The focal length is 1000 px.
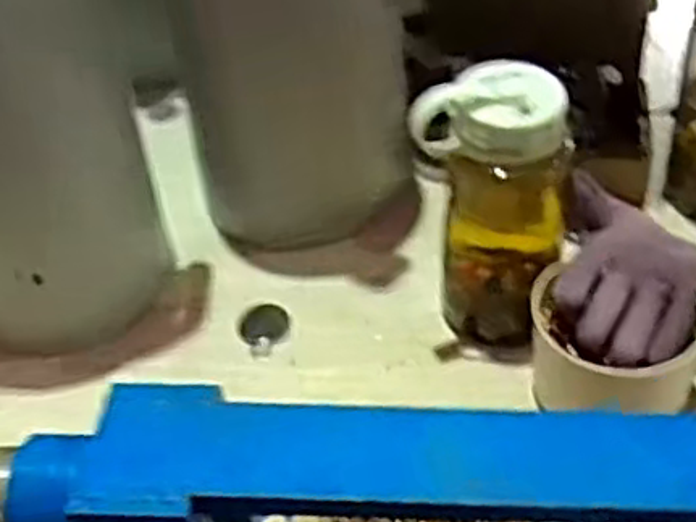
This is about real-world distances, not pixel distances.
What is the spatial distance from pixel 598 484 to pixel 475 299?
26.8cm

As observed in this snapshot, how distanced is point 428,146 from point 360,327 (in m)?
0.17

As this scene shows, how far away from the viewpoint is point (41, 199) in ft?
2.17

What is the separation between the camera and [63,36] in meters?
0.61

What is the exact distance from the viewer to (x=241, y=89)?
70.8 centimetres

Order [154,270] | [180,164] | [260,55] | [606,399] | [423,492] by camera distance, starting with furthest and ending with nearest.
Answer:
1. [180,164]
2. [154,270]
3. [260,55]
4. [606,399]
5. [423,492]

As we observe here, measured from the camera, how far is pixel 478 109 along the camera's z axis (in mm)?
589

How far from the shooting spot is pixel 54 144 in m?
0.65

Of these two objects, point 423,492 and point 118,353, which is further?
point 118,353

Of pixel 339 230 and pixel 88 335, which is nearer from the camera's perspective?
pixel 88 335

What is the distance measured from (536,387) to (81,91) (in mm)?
341

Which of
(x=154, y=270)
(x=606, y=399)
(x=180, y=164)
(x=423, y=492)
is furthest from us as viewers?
(x=180, y=164)

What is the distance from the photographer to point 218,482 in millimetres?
435

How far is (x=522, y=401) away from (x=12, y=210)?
34.4 cm

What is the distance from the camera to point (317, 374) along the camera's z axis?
2.244ft

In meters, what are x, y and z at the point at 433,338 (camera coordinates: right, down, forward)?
(0.060, 0.055, 0.707)

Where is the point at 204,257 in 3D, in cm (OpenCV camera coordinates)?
(-10.8, -0.2, 78.6)

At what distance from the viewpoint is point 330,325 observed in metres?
0.73

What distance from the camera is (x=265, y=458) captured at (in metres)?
0.45

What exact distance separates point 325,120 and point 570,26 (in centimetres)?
22.7

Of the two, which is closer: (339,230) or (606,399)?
(606,399)

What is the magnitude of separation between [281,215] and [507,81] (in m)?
0.24

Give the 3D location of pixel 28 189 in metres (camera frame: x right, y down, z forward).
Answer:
(-0.195, -0.043, 0.655)
